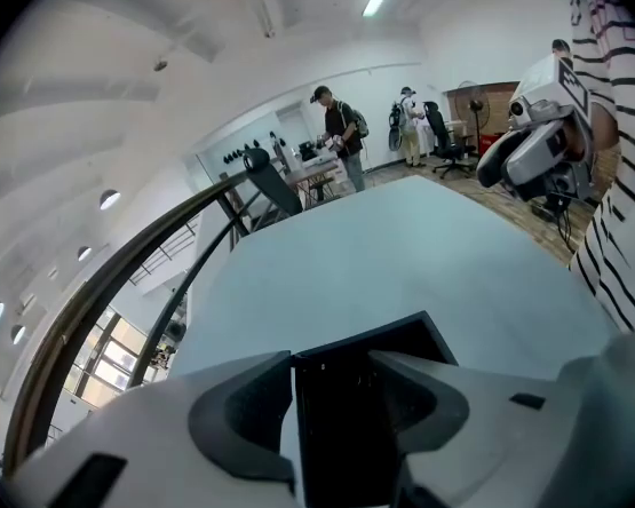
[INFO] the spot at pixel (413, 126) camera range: 2.79 m
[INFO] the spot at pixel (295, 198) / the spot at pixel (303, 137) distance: 4.37 m
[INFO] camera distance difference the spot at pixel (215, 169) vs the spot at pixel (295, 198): 3.43 m
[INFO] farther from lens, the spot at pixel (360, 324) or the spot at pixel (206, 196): the spot at pixel (206, 196)
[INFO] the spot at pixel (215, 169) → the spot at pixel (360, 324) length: 6.38 m
